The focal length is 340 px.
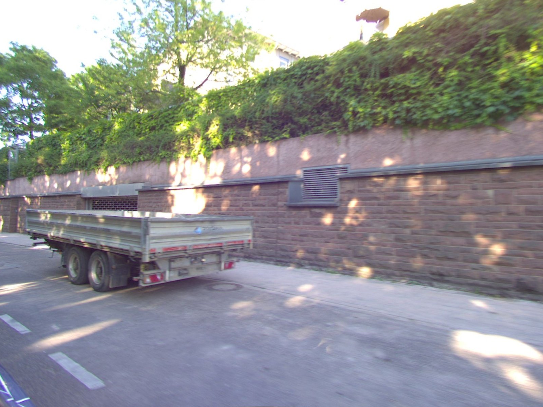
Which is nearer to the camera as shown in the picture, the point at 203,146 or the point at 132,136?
the point at 203,146

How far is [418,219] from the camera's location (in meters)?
7.18

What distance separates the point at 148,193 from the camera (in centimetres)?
1342

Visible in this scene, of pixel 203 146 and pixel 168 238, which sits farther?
pixel 203 146

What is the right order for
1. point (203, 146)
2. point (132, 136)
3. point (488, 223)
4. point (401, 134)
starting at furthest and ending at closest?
1. point (132, 136)
2. point (203, 146)
3. point (401, 134)
4. point (488, 223)

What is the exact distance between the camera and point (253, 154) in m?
10.9

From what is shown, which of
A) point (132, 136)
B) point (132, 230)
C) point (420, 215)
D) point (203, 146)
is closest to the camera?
point (132, 230)

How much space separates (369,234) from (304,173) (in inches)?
110

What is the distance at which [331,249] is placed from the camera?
27.4 feet

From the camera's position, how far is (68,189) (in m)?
18.9

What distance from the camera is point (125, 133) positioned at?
1581 centimetres

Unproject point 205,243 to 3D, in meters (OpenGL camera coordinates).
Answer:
(-1.16, -0.69, -5.95)

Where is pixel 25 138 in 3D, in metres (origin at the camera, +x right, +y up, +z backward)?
(-20.43, 5.27, -27.60)

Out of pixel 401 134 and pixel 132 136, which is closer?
pixel 401 134

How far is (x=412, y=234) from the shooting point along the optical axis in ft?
23.7

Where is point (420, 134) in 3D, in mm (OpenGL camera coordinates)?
(3401, 1528, -7807)

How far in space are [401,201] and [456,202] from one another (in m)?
1.06

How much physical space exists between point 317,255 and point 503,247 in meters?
3.88

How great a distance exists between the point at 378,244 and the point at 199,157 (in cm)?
748

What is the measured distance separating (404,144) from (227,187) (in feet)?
17.5

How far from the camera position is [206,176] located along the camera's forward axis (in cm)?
1225

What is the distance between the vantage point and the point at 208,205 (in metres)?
11.2

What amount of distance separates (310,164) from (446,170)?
366 cm
